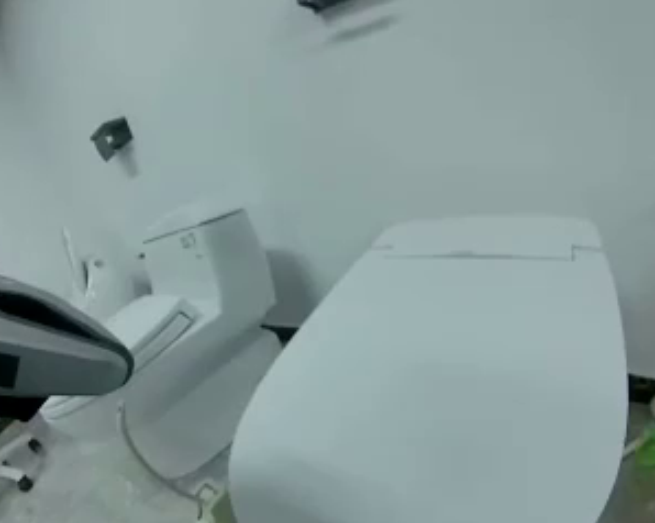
Need to know the nearer one: the point at 97,297 or the point at 260,291.
the point at 260,291
how far apart the point at 139,493 and the point at 425,117
(in meters)
1.267 metres
What distance separates the point at 260,291 from the point at 97,297 in meters?
0.987 metres
is the camera less than 0.8 metres away from the point at 576,236
Yes or no?
yes
distance camera the point at 425,117
(in meters)
0.753 metres
What's the camera depth reading for the point at 581,216 in meters?
0.630 metres
Compute the depth of the point at 47,357 in camera coordinates. (in meters)
0.129 metres
how far away is the point at 139,493 from the camera in this shot
(in meters)
0.763 metres
